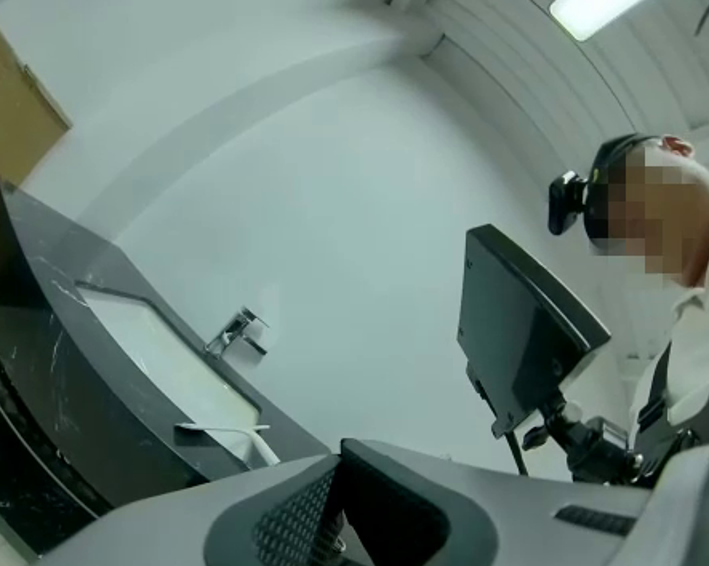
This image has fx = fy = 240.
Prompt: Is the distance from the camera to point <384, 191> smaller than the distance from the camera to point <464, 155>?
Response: yes

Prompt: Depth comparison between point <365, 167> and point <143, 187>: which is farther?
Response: point <365, 167>

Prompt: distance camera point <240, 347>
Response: 26.4 inches

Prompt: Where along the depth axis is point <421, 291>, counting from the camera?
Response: 35.1 inches

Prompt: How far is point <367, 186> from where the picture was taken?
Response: 35.6 inches

